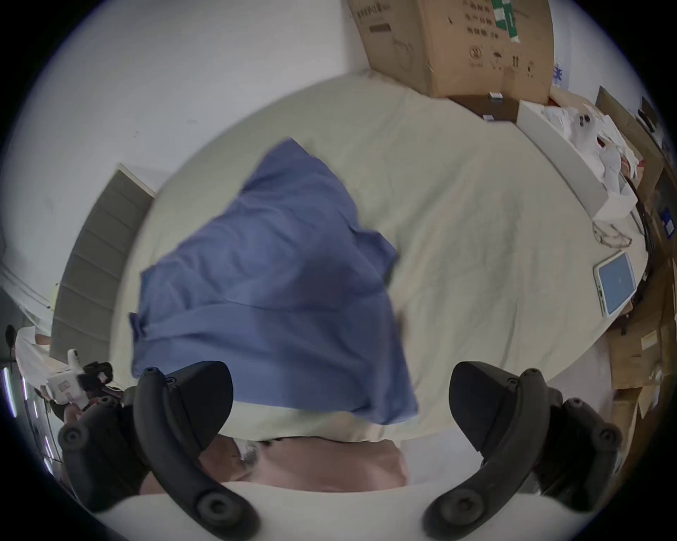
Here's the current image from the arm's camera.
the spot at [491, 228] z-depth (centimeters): 19.6
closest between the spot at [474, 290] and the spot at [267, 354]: spot at [474, 290]
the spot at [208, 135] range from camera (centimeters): 77.6
